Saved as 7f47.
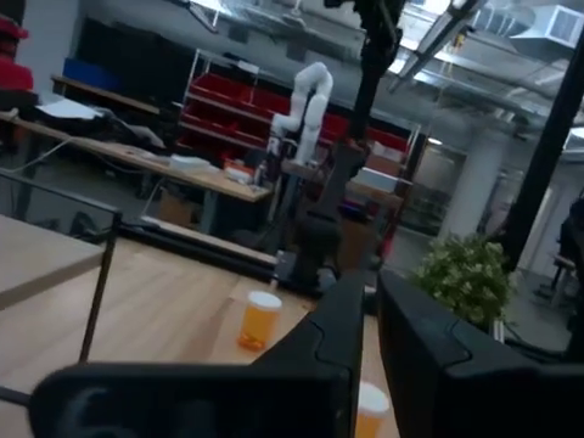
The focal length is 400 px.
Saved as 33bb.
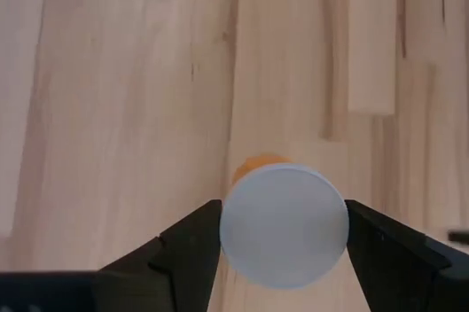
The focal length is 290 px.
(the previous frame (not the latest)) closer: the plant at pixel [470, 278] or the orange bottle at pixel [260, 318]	The orange bottle
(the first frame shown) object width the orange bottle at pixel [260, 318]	4 cm
